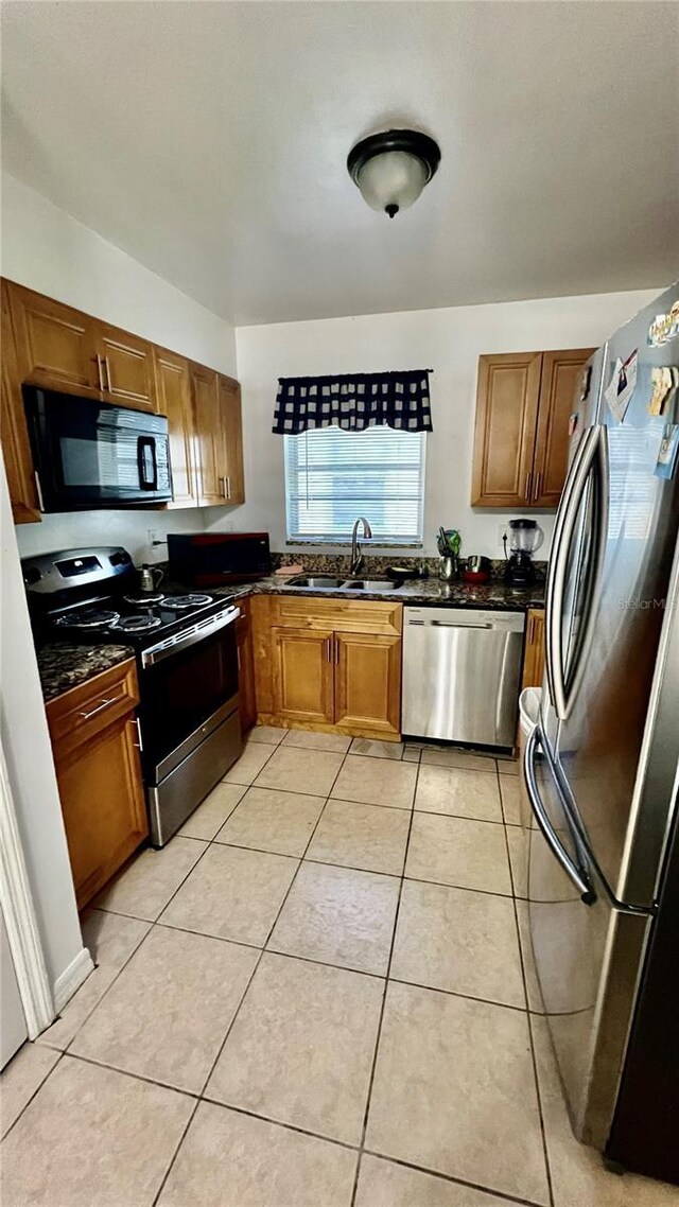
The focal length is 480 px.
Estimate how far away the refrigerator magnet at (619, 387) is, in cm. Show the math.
Edges: (636, 351), (612, 419)
Physical size ≈ 15.9 cm
Apparent size = sqrt((636 - 612)^2 + (419 - 351)^2) = 72 px
Distance = focal length * physical size / apparent size = 480 * 15.9 / 72 = 106.0 cm
